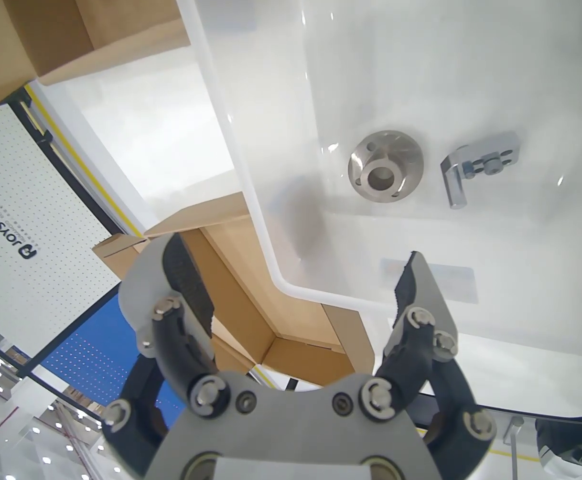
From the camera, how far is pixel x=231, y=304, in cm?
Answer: Pixel x=231, y=304 lies at roughly 37.1cm from the camera.
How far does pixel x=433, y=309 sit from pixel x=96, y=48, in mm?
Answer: The actual distance between pixel x=96, y=48 and pixel x=433, y=309 is close to 351mm.
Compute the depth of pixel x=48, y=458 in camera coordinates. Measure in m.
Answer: Pixel x=48, y=458 sits 2.391m from the camera.
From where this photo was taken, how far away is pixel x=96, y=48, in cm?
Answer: Pixel x=96, y=48 is at a depth of 20.3cm.
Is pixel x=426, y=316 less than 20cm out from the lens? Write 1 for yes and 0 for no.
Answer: 1
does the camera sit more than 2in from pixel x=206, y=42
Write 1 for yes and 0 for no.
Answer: 1
